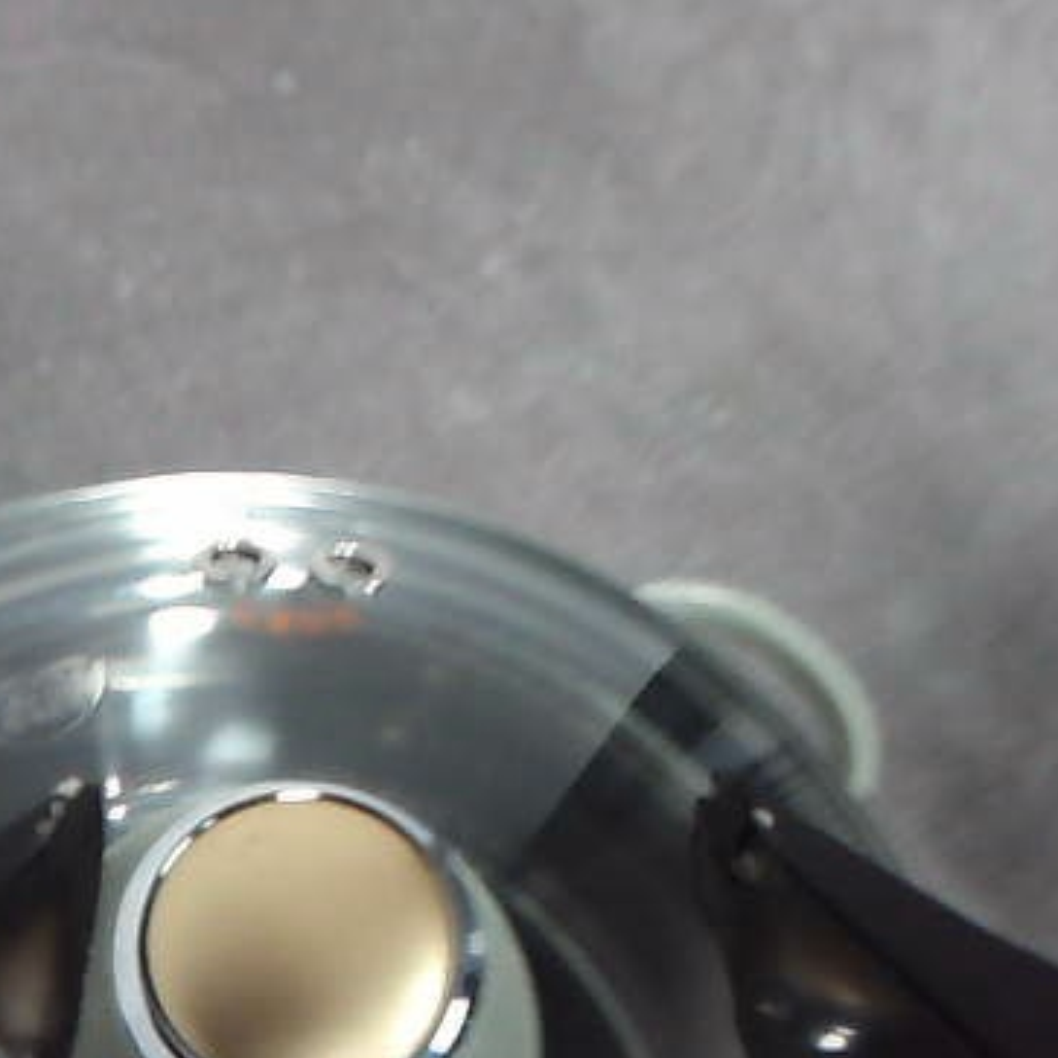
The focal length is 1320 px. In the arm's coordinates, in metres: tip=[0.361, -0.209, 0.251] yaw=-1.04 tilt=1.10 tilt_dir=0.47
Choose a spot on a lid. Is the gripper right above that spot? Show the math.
Lid: pixel (153, 733)
Where the gripper would land: (360, 993)
Error right in the image ~ -0.038 m
Error up in the image ~ 0.092 m
Image right, in the arm's axes = (cos(yaw), sin(yaw)) = (cos(-1.04), sin(-1.04)) = (0.506, -0.862)
Image up, in the arm's axes = (-sin(yaw), cos(yaw)) = (0.862, 0.506)
Move = error right * image right + error up * image up = -0.038 * (0.506, -0.862) + 0.092 * (0.862, 0.506) = (0.060, 0.079) m
New position = tip + move = (0.361, -0.209) + (0.060, 0.079) = (0.421, -0.130) m
Distance to move = sqrt(0.060**2 + 0.079**2) = 0.099 m
Lined up (within 0.02 m)? 0.099 >= 0.02, so no
